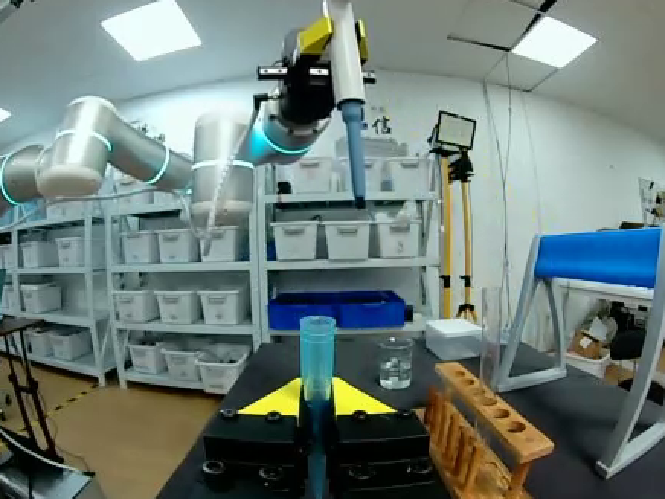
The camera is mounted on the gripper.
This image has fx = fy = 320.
Operator: For a two-finger grasp, how wide is the white box near 348,237?
Robot: 25 cm
Operator: Of the blue bar near 558,260 and the white box near 348,237, which lies nearer to the camera?
Robot: the blue bar
